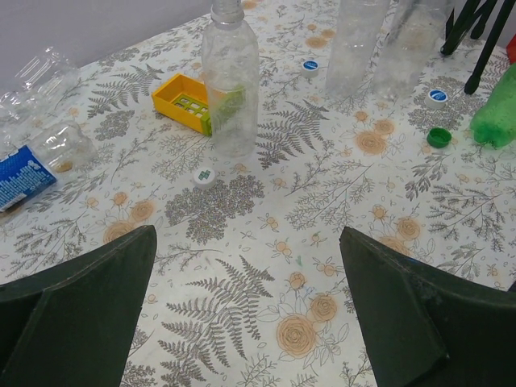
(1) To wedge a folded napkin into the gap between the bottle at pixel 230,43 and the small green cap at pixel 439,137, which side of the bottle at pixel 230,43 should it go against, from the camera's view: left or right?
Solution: Right
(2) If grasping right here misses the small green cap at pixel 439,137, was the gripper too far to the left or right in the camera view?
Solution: Left
